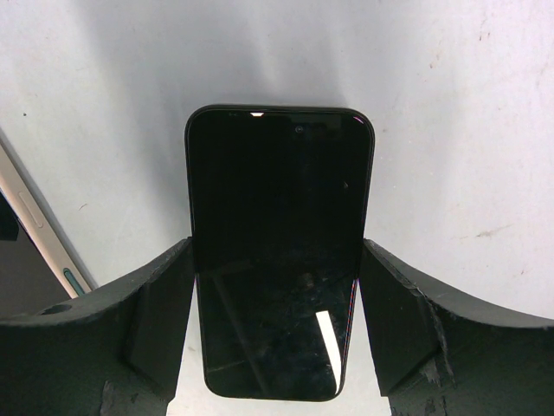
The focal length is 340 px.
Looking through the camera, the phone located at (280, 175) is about 5 inches away.
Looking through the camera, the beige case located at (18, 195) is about 6 inches away.
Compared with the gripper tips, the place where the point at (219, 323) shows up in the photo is lower.
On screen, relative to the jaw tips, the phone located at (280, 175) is higher.
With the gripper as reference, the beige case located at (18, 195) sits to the left.
